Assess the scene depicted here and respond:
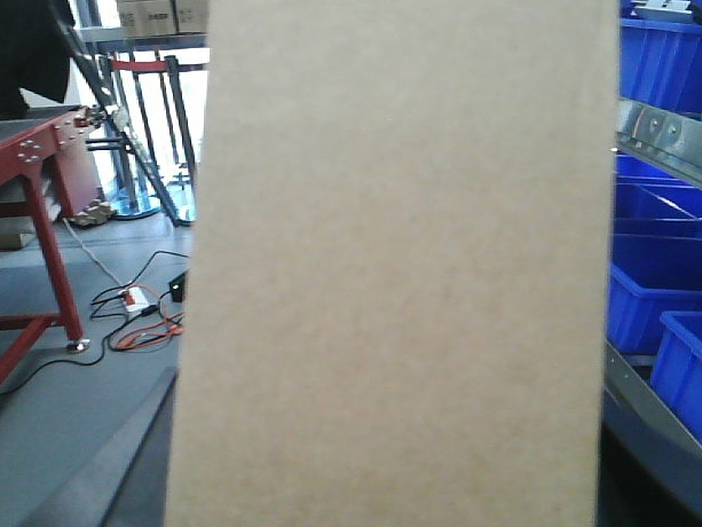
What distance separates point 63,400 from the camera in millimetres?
1537

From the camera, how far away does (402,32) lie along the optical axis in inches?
2.79

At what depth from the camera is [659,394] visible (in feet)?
3.296

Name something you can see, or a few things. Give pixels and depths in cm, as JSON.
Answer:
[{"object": "cardboard box", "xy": [391, 256], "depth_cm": 7.1}]

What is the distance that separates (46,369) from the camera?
1665 mm

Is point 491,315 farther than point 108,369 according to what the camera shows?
No

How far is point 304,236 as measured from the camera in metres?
0.072

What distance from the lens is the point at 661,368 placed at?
997mm

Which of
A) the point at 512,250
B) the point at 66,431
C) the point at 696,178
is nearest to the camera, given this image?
the point at 512,250

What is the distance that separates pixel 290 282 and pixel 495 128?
0.106 feet

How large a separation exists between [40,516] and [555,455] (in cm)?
6.3

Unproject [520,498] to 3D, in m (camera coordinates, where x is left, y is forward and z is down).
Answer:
(-0.021, 0.071, 0.029)

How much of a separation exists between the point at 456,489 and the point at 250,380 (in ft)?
0.095

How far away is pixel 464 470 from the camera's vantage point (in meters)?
0.071

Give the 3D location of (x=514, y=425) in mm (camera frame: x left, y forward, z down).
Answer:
(-20, 71, 20)

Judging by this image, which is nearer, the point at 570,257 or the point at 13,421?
the point at 570,257

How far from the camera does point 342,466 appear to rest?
7.2 centimetres
